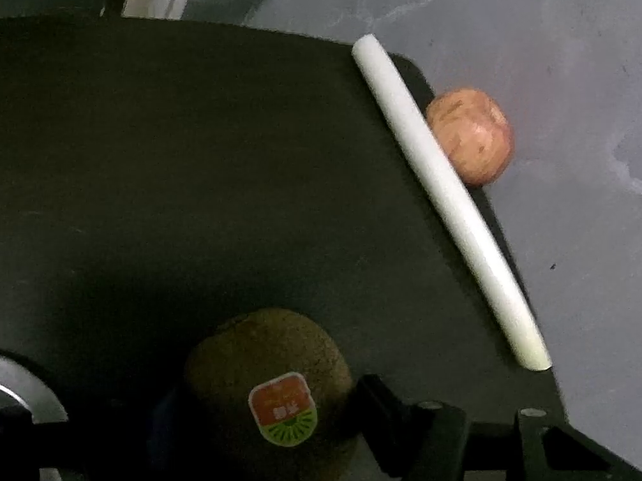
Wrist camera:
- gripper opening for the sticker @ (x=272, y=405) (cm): 1.8
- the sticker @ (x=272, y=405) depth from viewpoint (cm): 12.7
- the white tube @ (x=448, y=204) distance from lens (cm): 28.3
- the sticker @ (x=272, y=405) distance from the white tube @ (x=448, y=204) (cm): 20.5
